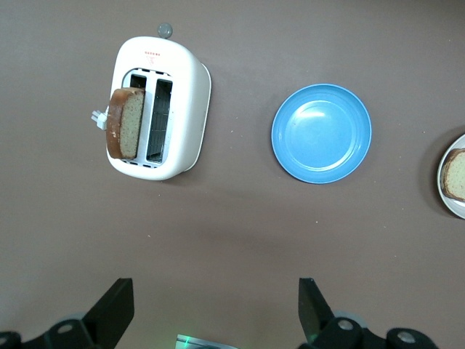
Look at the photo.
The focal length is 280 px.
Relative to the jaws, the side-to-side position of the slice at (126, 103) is 138 millimeters to the left.
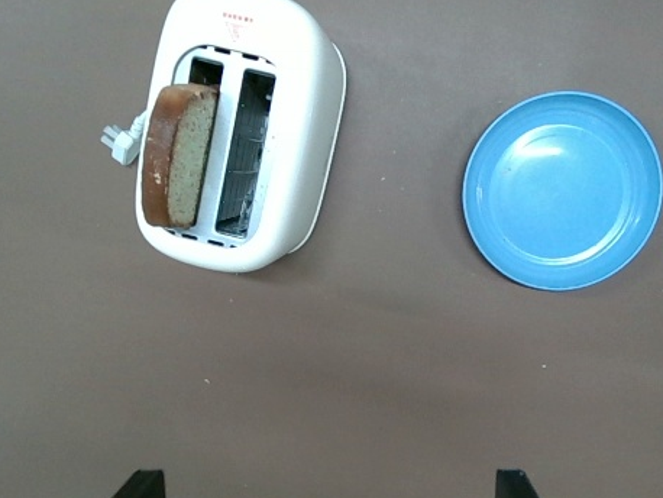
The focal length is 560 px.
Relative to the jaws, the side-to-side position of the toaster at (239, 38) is 86 millimeters to the left.
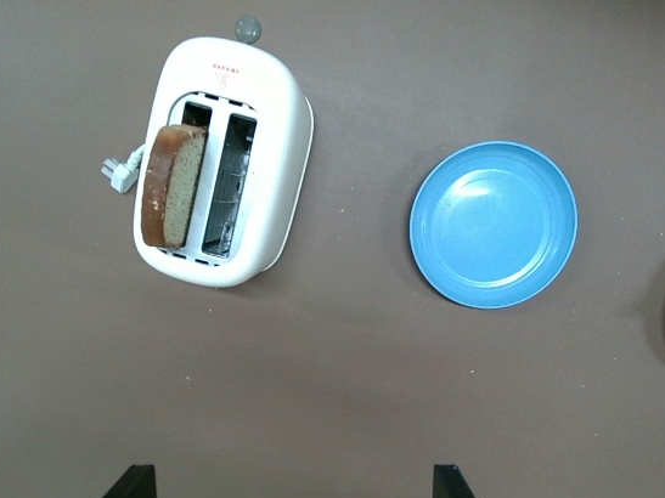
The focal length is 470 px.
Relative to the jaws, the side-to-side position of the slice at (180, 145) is 104 millimeters to the left.
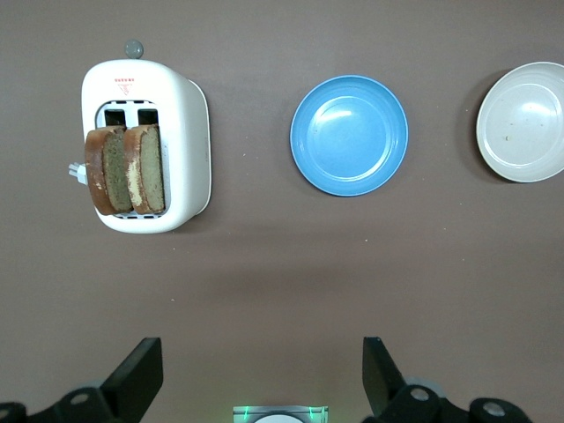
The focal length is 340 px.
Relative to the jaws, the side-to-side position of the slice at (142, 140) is 150 millimeters to the left.
